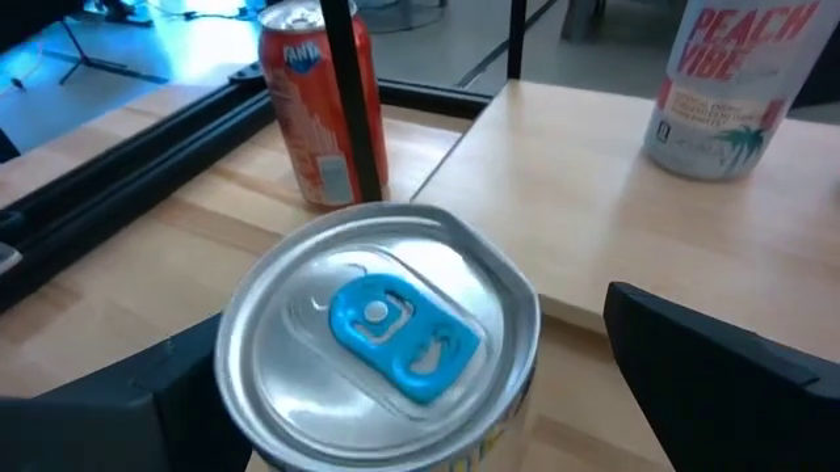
Operator: gripper to the can at (381, 325): go left or go right?
Robot: left
